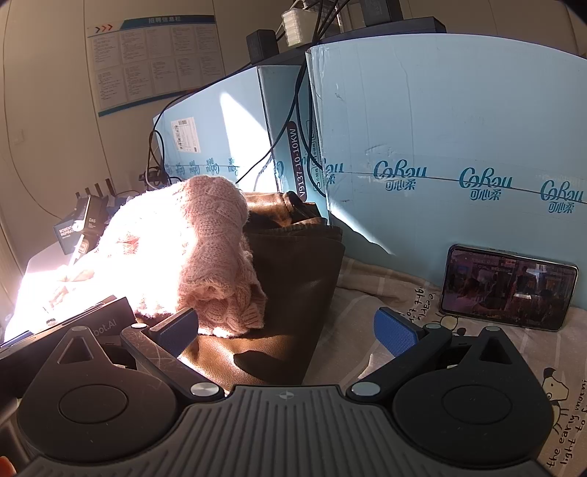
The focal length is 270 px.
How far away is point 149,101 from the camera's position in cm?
175.0

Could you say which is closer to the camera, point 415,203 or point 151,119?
point 415,203

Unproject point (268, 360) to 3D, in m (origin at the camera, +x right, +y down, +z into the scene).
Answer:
(-0.012, 0.091, 0.203)

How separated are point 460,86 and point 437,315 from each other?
9.05 inches

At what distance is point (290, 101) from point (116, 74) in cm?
203.1

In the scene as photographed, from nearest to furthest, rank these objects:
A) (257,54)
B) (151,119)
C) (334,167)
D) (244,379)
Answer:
(244,379) < (334,167) < (257,54) < (151,119)

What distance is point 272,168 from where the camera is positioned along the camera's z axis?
0.36 metres

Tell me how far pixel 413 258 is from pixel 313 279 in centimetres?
12.4

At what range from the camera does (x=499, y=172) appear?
0.19 meters

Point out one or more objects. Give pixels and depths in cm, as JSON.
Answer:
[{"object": "blue cartons", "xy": [440, 147], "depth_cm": 21.4}, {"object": "phone", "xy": [508, 288], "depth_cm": 21.0}, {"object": "brown garment", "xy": [294, 286], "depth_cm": 24.8}, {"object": "sweater", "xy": [205, 257], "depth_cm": 20.7}]

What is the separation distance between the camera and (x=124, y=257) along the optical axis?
0.911 ft

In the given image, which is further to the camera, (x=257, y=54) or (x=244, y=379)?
(x=257, y=54)

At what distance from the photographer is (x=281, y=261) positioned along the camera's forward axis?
26.7 cm

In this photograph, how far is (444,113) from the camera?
0.20 meters

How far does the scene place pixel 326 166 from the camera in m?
0.29

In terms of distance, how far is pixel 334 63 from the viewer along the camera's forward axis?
0.23 metres

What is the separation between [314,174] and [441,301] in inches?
9.79

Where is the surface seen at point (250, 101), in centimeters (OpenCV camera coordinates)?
(-4.5, -19.4, 33.3)
